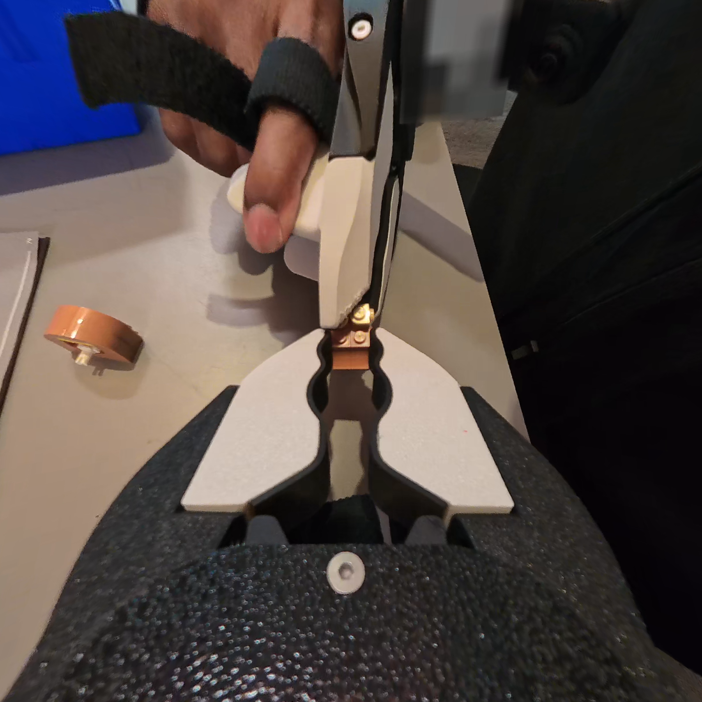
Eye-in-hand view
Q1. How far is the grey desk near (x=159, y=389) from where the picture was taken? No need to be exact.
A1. 17 cm.

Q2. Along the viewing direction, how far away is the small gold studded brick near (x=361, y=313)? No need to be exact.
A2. 12 cm.

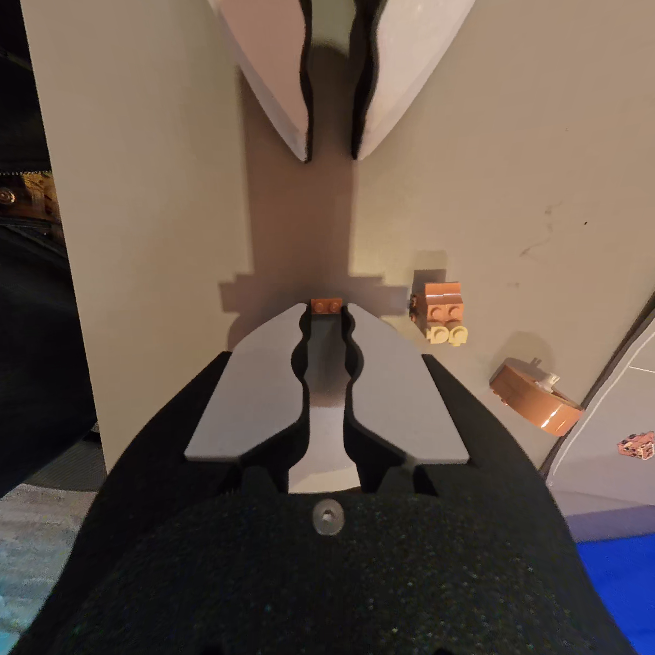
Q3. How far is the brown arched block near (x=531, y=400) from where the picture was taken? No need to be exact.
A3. 14 cm.

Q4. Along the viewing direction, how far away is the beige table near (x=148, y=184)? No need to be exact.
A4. 13 cm.

